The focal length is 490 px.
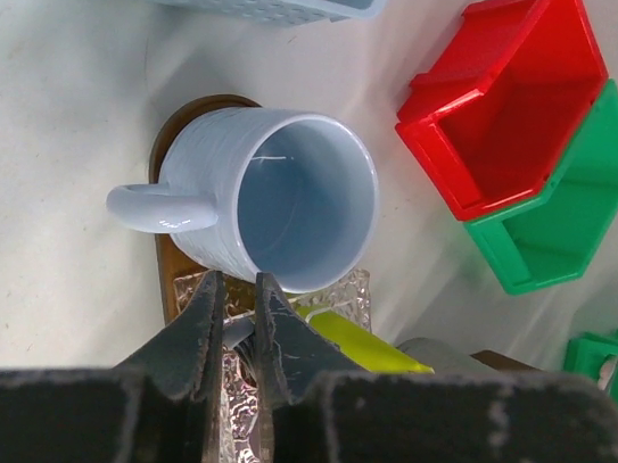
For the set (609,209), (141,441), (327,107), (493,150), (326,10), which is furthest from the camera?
(609,209)

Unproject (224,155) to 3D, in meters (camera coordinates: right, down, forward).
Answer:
(-0.041, -0.037, 0.232)

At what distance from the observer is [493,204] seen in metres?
0.447

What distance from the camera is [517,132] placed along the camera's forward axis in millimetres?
483

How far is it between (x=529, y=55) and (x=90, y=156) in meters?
0.411

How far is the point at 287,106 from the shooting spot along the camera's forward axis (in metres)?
0.367

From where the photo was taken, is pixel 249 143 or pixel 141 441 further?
pixel 249 143

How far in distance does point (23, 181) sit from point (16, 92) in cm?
5.0

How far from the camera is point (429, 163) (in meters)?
0.419

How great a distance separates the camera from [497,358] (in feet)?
1.816

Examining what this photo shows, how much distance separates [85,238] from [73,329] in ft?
0.192

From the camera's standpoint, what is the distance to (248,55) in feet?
1.113

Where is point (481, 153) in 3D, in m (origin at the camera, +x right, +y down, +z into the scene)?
(0.163, -0.076, 0.491)

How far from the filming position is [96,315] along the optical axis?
0.988 feet

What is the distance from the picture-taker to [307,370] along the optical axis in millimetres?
78

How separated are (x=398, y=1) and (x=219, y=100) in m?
0.207

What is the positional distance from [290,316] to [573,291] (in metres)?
0.676

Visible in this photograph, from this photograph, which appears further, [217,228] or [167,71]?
[167,71]

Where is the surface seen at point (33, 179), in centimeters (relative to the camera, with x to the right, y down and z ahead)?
(-16.0, -3.0, 26.6)

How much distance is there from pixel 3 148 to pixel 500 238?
1.355 ft

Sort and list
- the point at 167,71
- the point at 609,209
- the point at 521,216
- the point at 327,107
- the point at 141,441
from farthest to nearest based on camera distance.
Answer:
the point at 521,216, the point at 609,209, the point at 327,107, the point at 167,71, the point at 141,441

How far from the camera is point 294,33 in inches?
14.15

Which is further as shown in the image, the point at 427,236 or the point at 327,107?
the point at 427,236
